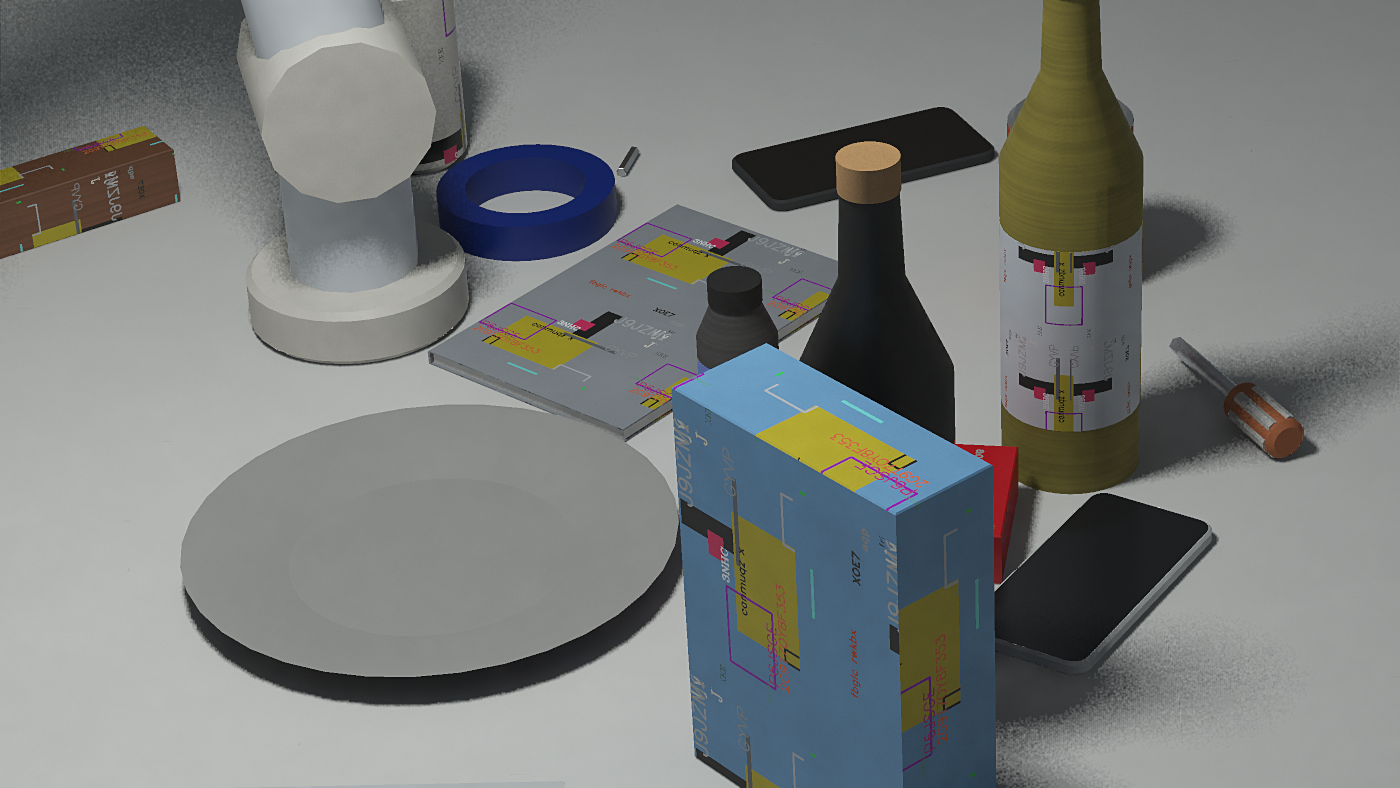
From this vantage point, how far off is the phone seen at (1093, 581) in meters?
Answer:
1.87 m or so.
Measure the straight-line distance from the screwdriver seen at (1247, 406) to the phone seen at (1093, 581). Report lengths in meters.
Answer:
Somewhere around 0.18 m.
How far off is the screwdriver seen at (1247, 406) from whoever took this picture in meters?
Answer:
1.99 m, roughly.
